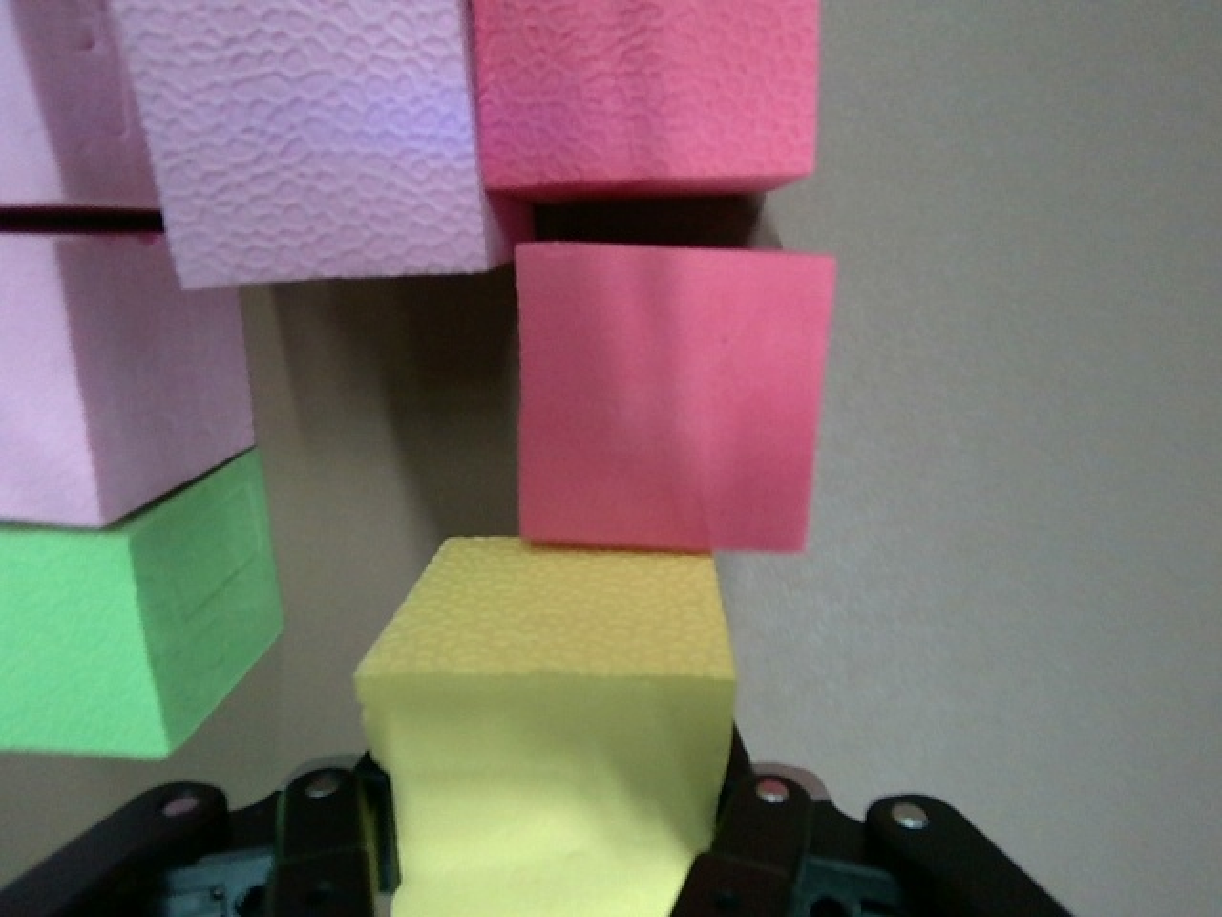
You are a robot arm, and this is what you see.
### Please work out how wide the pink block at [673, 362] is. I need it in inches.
2.2 inches

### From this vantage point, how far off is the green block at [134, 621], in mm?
168 millimetres

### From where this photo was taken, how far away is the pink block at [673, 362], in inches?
5.5 inches

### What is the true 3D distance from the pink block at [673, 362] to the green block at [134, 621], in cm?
13.6 centimetres

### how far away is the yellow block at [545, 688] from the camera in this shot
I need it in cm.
11.7 centimetres

